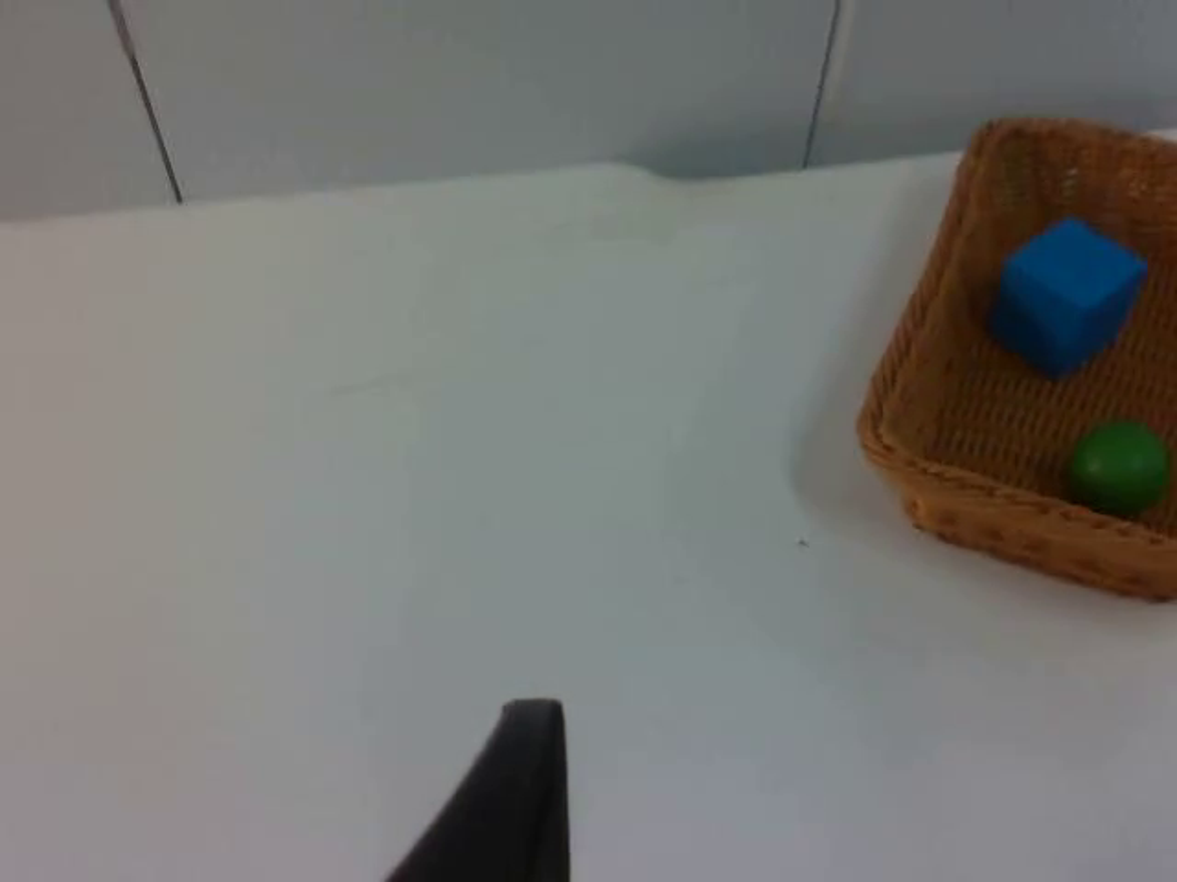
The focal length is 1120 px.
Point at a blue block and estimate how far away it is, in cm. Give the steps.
Location: (1069, 283)
Edges: (1025, 358), (1099, 235)
Span in pixels = √((1099 - 1025)² + (358 - 235)²) = 144 px
Physical span ≈ 7.1 cm
Distance from the camera = focal length × physical span / span in pixels = 1120 × 7.1 / 144 = 55.2 cm
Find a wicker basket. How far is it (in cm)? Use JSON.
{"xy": [975, 436], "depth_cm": 57.0}
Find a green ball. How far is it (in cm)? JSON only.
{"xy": [1117, 473], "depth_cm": 51.1}
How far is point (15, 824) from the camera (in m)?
0.449
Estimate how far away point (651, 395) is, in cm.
60.4
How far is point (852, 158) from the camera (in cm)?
76.8
